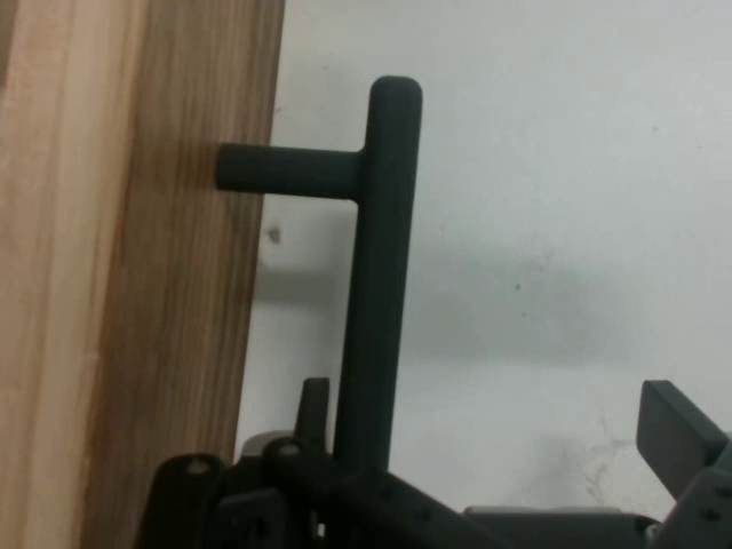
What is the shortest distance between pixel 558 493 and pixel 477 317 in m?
0.07

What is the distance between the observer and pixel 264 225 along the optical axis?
265 millimetres

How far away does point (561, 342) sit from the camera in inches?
9.82

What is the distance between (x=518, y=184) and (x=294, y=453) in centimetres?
16.1

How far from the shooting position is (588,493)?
243mm

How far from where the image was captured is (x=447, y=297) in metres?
0.26

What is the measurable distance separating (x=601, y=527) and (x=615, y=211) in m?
0.17

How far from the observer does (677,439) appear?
151 millimetres

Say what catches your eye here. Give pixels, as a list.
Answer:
- handle (383, 262)

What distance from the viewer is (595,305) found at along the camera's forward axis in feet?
0.82

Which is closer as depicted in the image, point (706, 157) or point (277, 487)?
point (277, 487)

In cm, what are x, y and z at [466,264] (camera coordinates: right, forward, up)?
(3.7, 25.6, 0.3)

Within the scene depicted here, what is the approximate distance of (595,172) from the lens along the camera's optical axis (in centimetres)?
25.5

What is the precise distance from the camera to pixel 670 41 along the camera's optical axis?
25.8cm

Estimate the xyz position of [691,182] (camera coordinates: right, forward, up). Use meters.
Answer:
(0.117, 0.251, 0.033)

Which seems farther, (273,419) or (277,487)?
(273,419)

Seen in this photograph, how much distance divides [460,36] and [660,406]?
16.4 centimetres
